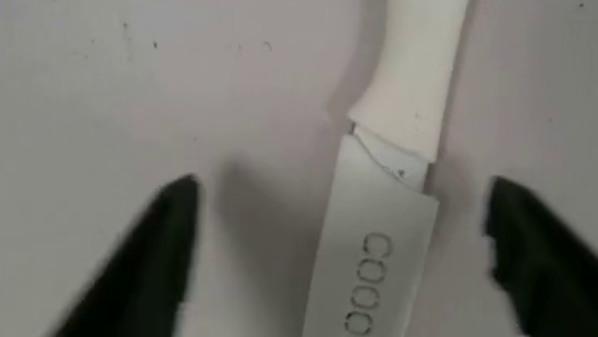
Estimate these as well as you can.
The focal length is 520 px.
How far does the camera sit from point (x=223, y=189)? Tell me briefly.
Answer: Roughly 5.4 inches from the viewpoint.
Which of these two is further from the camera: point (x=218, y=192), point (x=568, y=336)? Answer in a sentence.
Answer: I'd go with point (x=218, y=192).
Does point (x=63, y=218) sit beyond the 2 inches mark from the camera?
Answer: Yes.
